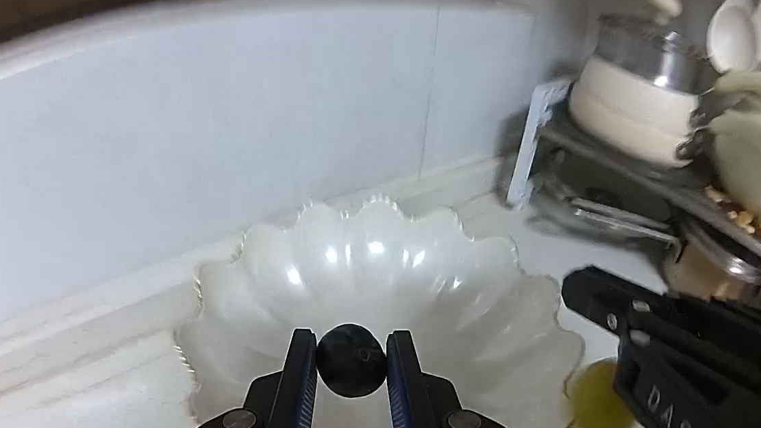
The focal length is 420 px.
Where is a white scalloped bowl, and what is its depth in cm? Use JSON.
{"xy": [380, 268], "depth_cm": 38.6}
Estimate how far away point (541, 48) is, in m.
0.487
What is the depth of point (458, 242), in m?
0.373
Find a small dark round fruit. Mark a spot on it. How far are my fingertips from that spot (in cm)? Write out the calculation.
Where the fingertips would meet: pixel (350, 343), depth ~ 13.1 cm
Small dark round fruit: pixel (349, 358), depth ~ 11.6 cm
Ahead = object depth - fingertip depth = 11.6 - 13.1 = -1.5 cm
Right of the fingertips ~ 0.0 cm
Down from the fingertips ~ 0.0 cm
Total distance = sqrt(ahead**2 + right**2 + down**2) = sqrt((-1.5)**2 + 0.0**2 + 0.0**2) = 1.5 cm
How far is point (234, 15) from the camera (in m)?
0.260
